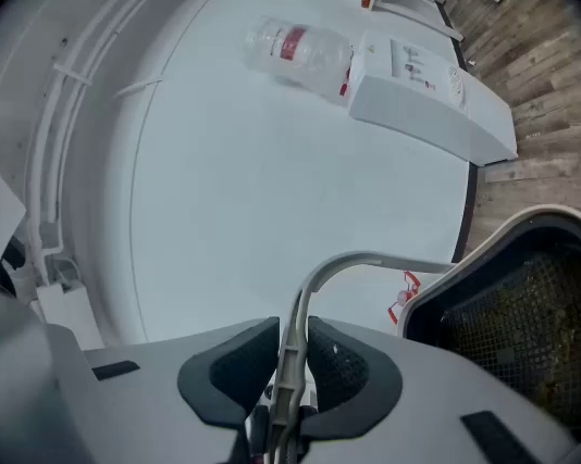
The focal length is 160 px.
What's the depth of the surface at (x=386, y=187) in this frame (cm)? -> 68.8 centimetres
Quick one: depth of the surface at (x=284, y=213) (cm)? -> 74.4 centimetres
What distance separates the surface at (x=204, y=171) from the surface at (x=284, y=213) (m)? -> 0.470 metres
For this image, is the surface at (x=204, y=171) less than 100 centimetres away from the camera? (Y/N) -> Y
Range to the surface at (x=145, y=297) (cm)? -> 89.7 centimetres
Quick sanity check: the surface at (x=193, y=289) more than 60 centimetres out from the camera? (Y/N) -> Y
